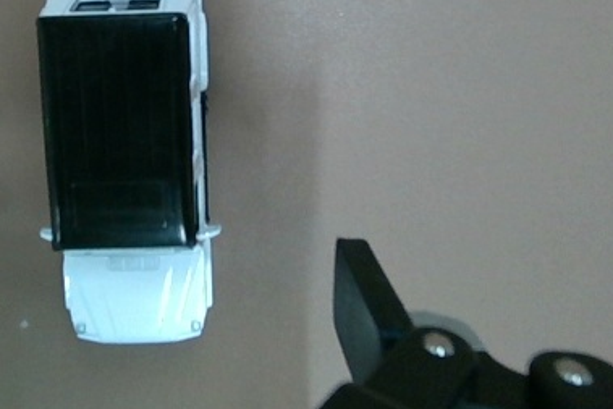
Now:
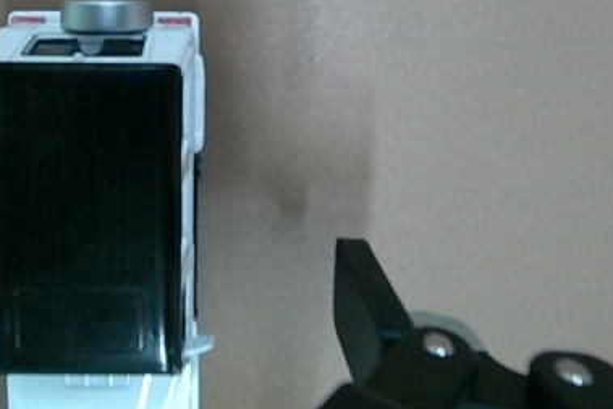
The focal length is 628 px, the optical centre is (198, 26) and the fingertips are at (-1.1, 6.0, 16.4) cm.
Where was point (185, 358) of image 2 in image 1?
[199, 239]
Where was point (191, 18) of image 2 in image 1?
out of view
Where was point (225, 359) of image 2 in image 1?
[230, 249]
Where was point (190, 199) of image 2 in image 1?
[198, 122]
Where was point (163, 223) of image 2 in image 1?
[177, 131]
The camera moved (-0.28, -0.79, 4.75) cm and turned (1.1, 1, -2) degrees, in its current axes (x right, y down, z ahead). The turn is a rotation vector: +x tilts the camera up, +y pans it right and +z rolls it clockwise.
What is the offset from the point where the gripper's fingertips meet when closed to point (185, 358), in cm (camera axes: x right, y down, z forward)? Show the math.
Match in image 1: (199, 239)
Lens distortion: small
Corrected for the turn = (199, 239) rotated by (-1.1, -1, 2) degrees = (180, 252)
Disparity in y = 252 - 358 = -106 px
Pixels from centre = 252 - 26 = 226 px
Depth = (focal length · move down - pixels from centre · move ahead) / disparity = (628 · (-0.79) - 226 · 4.75) / (-106) = (-496.12 - 1073.5) / (-106) = -1569.62 / (-106) = 14.8 cm
Right of the camera = (x - centre x) · depth / focal length = (185 - 198) · 14.8 / 628 = -0.3 cm
Down from the camera = (y - centre y) · depth / focal length = (358 - 26) · 14.8 / 628 = 7.8 cm
From the fingertips = (right, down, depth) - fingertips = (-0.3, 7.8, 14.8) - (-1.1, 6.0, 16.4) = (0.8, 1.8, -1.6) cm
Between the fingers? maybe
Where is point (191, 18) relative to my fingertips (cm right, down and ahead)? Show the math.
Match in image 1: out of view, so can't triangulate
Depth ≈ 16.2 cm
Right of the camera = (x - centre x) · depth / focal length = (191 - 198) · 16.2 / 628 = -0.2 cm
Down from the camera = (y - centre y) · depth / focal length = (18 - 26) · 16.2 / 628 = -0.2 cm
From the fingertips = (right, down, depth) - fingertips = (-0.2, -0.2, 16.2) - (-1.1, 6.0, 16.4) = (0.9, -6.2, -0.2) cm
Between the fingers? no
